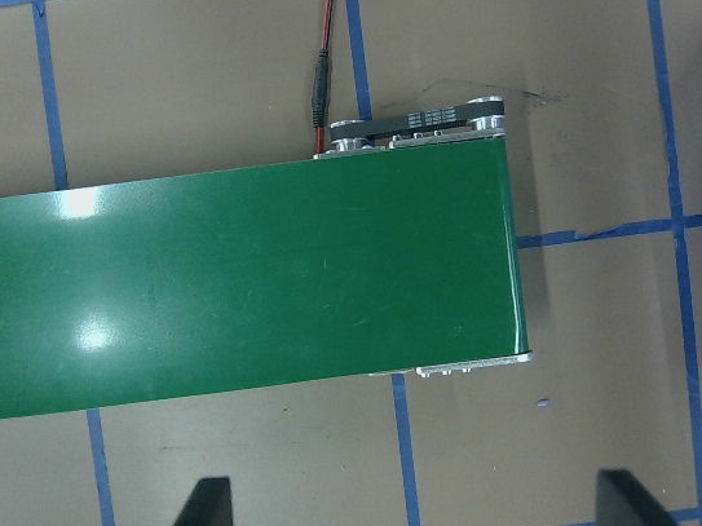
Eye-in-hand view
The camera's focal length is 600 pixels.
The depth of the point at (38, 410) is 16.3 in.
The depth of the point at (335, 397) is 18.9 in.
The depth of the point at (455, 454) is 18.9 in.
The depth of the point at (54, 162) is 18.6 in.
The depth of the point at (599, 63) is 18.3 in.
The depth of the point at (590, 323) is 18.7 in.
